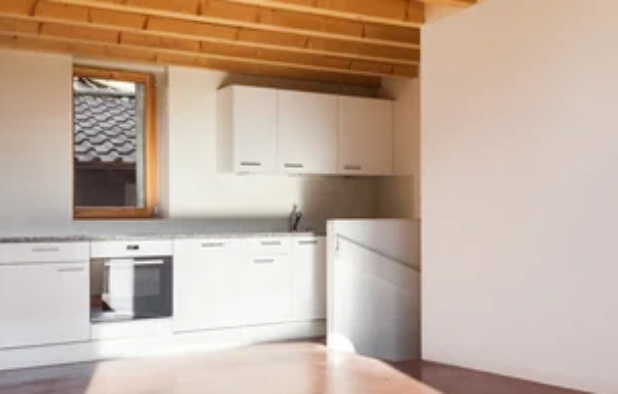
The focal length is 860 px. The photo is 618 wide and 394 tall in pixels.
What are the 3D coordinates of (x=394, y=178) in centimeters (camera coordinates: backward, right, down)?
(-842, 84, -18)

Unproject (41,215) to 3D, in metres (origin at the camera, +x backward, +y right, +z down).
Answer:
(-7.08, -2.07, 0.15)

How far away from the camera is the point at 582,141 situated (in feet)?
15.7

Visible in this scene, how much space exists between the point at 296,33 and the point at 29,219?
2528mm

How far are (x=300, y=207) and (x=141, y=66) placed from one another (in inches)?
74.6

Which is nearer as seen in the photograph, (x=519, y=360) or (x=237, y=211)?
(x=519, y=360)

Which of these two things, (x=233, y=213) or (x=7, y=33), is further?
(x=233, y=213)

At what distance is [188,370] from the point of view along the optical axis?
5.91 m

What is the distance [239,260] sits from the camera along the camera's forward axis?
23.4ft

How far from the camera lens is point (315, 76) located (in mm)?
8297

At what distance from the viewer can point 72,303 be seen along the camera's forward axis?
256 inches

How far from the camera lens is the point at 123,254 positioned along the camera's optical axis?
21.8ft

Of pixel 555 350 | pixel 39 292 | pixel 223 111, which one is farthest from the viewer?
pixel 223 111

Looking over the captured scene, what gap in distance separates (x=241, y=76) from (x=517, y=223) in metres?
3.61

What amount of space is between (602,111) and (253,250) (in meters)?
3.43

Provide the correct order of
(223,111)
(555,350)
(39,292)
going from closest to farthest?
(555,350)
(39,292)
(223,111)

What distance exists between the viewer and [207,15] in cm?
606

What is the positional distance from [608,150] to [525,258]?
0.92 metres

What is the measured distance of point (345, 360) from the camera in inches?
242

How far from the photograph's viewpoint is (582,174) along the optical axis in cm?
477

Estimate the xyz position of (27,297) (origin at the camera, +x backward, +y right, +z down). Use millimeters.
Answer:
(-6343, -1958, 710)

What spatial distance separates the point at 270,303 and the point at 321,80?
2.37m

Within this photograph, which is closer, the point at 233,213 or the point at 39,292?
the point at 39,292
